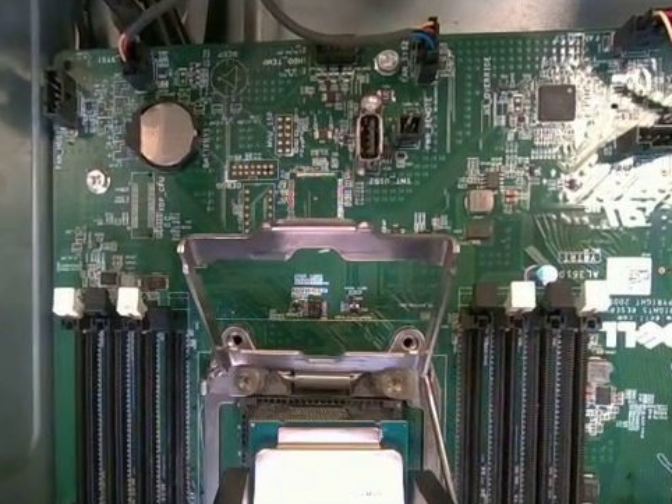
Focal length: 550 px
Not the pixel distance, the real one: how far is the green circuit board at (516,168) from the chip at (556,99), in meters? 0.024 m
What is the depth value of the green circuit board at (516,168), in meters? 0.168 m
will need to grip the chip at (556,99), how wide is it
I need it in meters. 0.011 m
